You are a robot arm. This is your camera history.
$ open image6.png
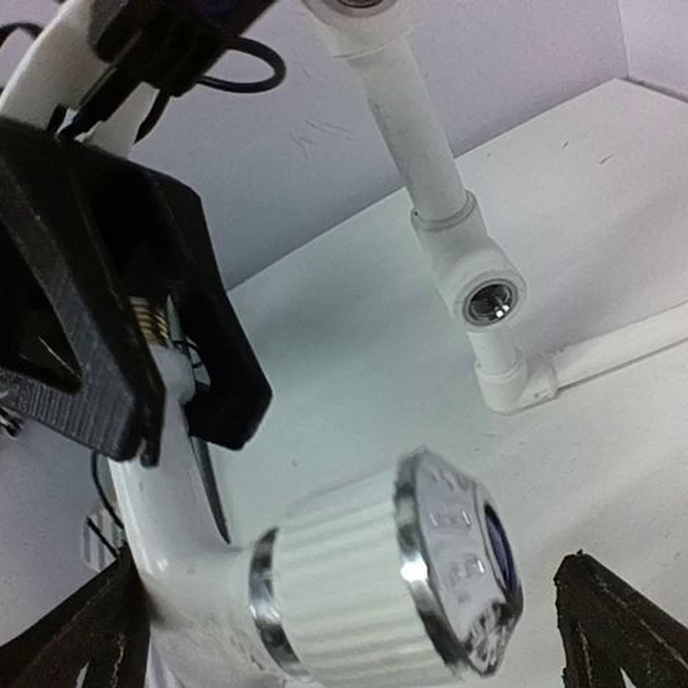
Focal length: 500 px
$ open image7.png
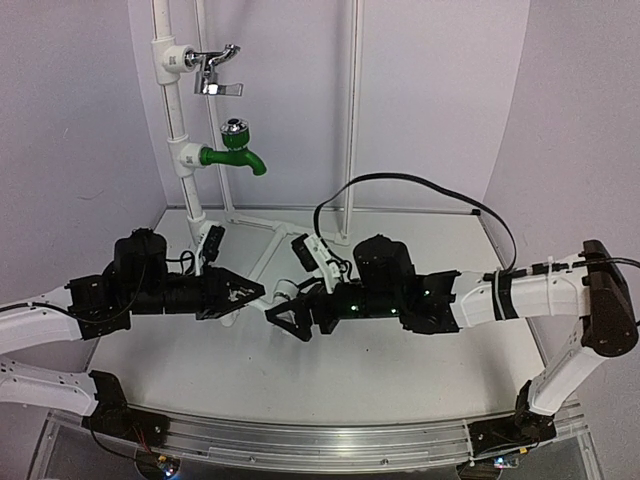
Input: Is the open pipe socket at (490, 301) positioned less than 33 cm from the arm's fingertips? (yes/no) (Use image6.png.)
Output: Yes
